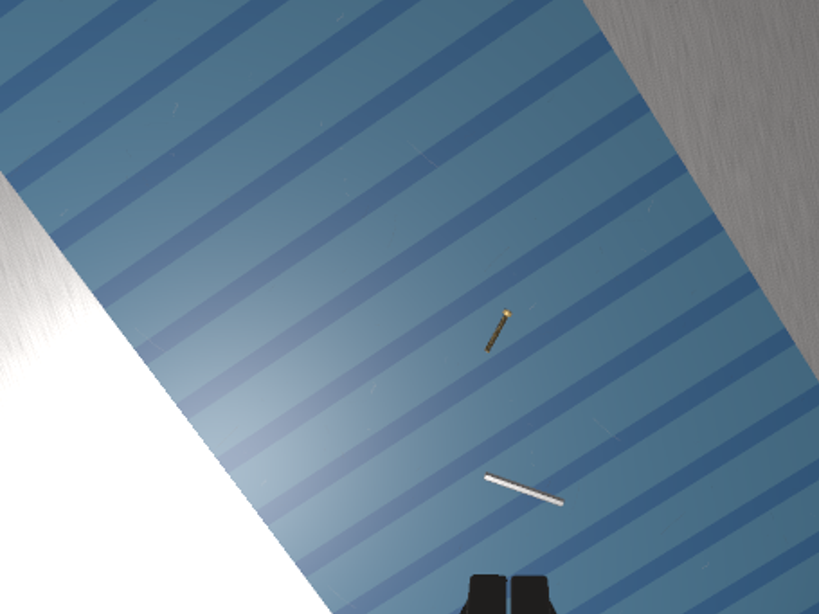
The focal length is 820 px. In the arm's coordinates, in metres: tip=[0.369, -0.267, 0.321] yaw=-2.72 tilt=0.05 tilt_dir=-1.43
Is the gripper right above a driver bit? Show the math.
Driver bit: pixel (524, 488)
Spot straight below the gripper: (504, 346)
Offset right in the picture ~ 0.011 m
Offset up in the picture ~ -0.073 m
Picture right, in the arm's axes = (cos(yaw), sin(yaw)) = (cos(-2.72), sin(-2.72)) = (-0.912, -0.409)
Picture up, in the arm's axes = (-sin(yaw), cos(yaw)) = (0.409, -0.912)
Move = offset right * picture right + offset up * picture up = 0.011 * (-0.912, -0.409) + (-0.073) * (0.409, -0.912) = (-0.040, 0.062) m
New position = tip + move = (0.369, -0.267) + (-0.040, 0.062) = (0.329, -0.205) m
Distance to move = sqrt((-0.040)**2 + 0.062**2) = 0.074 m
Lined up (within 0.02 m)? 0.074 >= 0.02, so no
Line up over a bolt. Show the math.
Bolt: pixel (497, 330)
Spot straight below the gripper: (504, 346)
Offset right in the picture ~ -0.003 m
Offset up in the picture ~ 0.008 m
Picture right, in the arm's axes = (cos(yaw), sin(yaw)) = (cos(-2.72), sin(-2.72)) = (-0.912, -0.409)
Picture up, in the arm's axes = (-sin(yaw), cos(yaw)) = (0.409, -0.912)
Move = offset right * picture right + offset up * picture up = -0.003 * (-0.912, -0.409) + 0.008 * (0.409, -0.912) = (0.006, -0.006) m
New position = tip + move = (0.369, -0.267) + (0.006, -0.006) = (0.375, -0.273) m
Distance to move = sqrt(0.006**2 + (-0.006)**2) = 0.008 m
Lined up already (within 0.02 m)? 0.008 < 0.02, so yes
